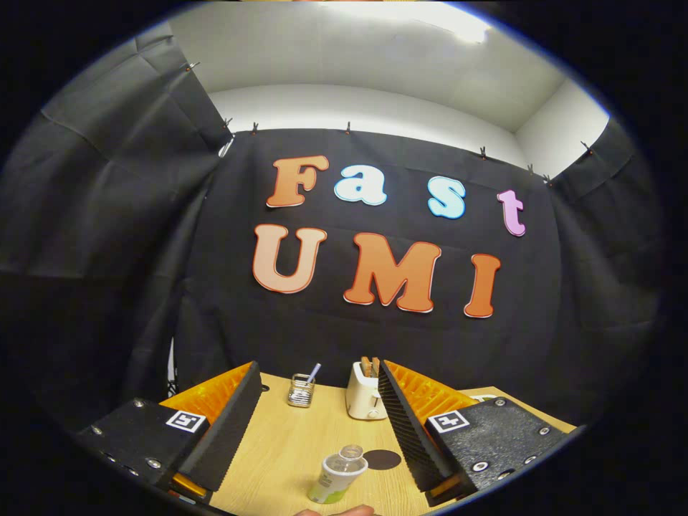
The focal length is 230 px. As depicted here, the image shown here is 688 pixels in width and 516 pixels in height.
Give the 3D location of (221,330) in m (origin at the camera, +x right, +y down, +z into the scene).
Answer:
(-0.530, 0.361, 0.875)

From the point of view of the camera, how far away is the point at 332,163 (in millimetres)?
1105

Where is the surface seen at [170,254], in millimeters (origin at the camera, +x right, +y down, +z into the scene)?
(-739, -25, 808)

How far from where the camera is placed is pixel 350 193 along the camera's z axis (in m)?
1.035

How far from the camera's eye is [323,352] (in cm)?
84.6

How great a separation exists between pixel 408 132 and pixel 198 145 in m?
1.269

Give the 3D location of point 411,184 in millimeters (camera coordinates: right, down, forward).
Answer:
(327, -406, 1054)

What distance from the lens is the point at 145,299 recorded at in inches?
26.23

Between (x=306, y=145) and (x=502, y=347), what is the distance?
1562mm

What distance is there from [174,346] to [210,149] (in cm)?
115.5

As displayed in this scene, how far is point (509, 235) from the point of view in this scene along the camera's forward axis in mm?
985

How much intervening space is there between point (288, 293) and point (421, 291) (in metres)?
0.531

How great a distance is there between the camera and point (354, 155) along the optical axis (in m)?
1.122

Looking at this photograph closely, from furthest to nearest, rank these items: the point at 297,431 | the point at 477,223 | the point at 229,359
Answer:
the point at 477,223 → the point at 229,359 → the point at 297,431

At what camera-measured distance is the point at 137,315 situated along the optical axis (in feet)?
2.020

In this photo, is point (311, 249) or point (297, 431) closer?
point (297, 431)

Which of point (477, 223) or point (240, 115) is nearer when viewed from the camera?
point (477, 223)

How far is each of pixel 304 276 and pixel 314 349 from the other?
33.4 cm

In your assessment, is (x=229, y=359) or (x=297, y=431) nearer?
(x=297, y=431)

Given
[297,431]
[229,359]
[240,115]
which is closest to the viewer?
[297,431]

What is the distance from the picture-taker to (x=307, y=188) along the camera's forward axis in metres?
1.051

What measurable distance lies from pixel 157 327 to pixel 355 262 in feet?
2.895

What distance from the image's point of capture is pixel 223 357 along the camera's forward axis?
85.1cm
